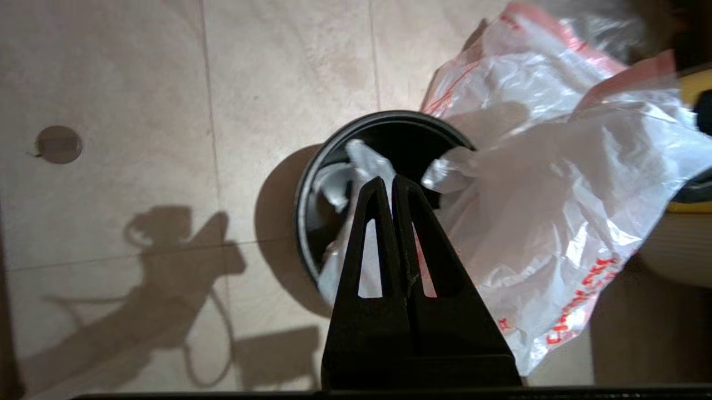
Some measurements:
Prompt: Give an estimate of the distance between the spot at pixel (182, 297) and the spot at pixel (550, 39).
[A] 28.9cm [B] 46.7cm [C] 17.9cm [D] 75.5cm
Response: [D] 75.5cm

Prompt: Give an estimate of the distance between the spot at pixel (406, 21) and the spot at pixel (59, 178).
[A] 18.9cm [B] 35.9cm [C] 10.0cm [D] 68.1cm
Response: [D] 68.1cm

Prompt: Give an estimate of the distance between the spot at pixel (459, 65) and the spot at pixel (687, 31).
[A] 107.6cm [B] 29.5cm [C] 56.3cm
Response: [C] 56.3cm

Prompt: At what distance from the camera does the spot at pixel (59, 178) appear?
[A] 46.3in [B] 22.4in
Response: [B] 22.4in

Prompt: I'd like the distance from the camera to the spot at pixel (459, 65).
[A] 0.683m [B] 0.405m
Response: [A] 0.683m

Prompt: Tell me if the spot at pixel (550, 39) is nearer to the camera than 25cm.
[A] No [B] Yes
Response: [A] No

